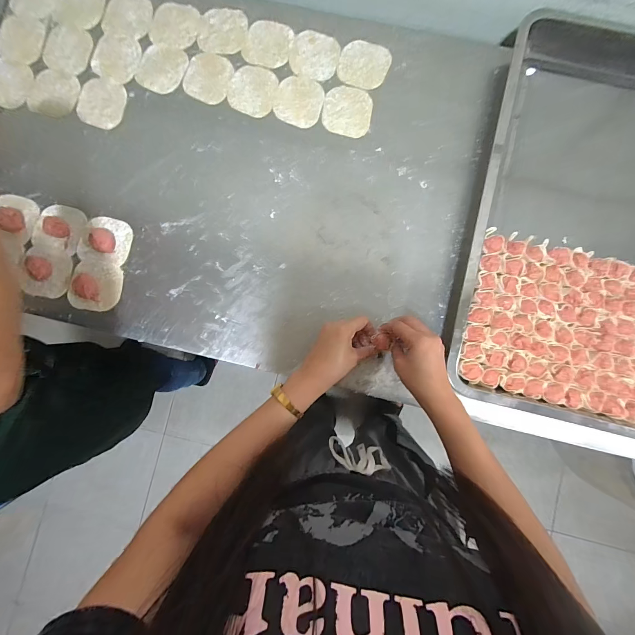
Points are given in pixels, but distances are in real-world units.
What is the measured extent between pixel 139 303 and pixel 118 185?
19.8cm

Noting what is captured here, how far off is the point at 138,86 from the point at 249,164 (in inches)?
8.90

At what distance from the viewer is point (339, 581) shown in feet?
0.542

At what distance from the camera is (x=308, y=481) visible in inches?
12.84

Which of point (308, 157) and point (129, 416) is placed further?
point (129, 416)

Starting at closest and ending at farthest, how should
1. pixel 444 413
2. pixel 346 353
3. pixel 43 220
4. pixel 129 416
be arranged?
1. pixel 444 413
2. pixel 346 353
3. pixel 43 220
4. pixel 129 416

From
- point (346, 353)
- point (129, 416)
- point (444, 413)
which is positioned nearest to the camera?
point (444, 413)

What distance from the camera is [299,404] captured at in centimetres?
38.5

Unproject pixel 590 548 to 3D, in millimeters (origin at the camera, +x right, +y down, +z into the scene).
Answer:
(1154, 978, 1293)

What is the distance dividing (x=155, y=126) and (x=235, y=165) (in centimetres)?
14.7

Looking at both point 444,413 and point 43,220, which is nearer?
point 444,413

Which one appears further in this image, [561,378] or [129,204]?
[129,204]

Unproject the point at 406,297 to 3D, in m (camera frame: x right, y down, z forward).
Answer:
(0.139, -0.032, 0.478)

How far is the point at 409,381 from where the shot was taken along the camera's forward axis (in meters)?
0.388

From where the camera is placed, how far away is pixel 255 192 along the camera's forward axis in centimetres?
49.6

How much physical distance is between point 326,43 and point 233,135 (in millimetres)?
218

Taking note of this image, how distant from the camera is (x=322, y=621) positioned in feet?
0.487

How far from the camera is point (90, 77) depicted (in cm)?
50.5

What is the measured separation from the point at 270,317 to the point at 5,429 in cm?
40.2

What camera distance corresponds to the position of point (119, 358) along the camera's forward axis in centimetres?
68.2

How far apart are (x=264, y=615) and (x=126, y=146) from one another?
0.622 meters

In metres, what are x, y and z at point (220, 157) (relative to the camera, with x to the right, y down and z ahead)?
(-0.160, -0.263, 0.503)

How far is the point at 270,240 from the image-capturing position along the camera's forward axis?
19.23 inches
